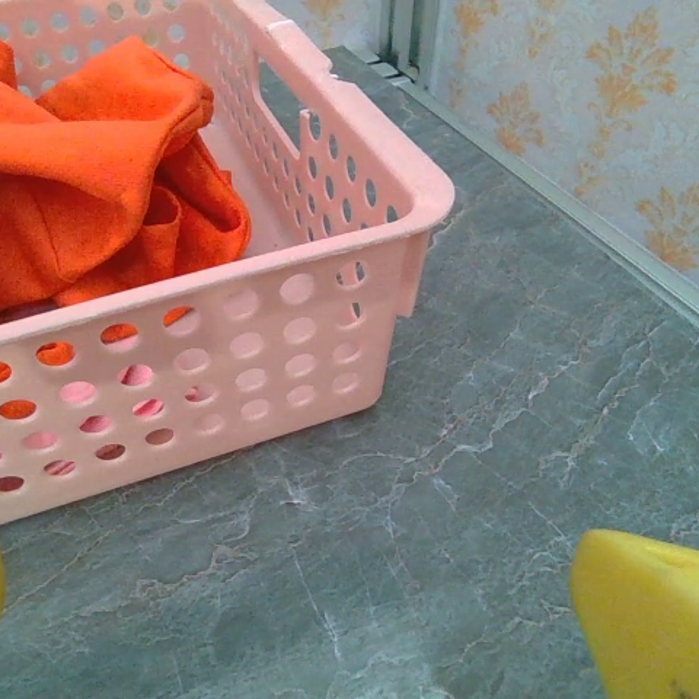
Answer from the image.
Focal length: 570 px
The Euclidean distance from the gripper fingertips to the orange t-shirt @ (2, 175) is 17.6 centimetres.
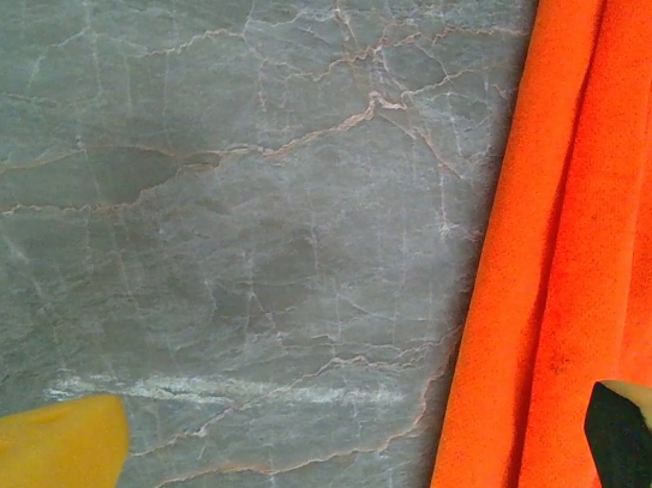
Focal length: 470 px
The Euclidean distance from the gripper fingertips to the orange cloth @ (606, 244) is 13.1 centimetres.
